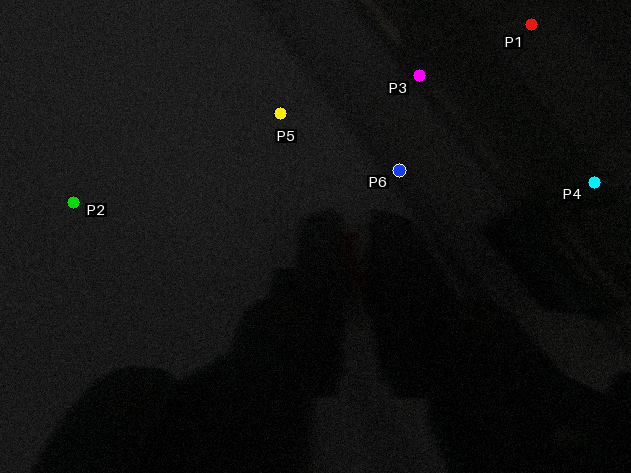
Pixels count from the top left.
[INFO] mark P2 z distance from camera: 0.120 m
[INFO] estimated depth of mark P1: 0.115 m
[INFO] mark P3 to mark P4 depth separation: 0.041 m
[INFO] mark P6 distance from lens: 0.116 m
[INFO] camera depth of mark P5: 0.118 m
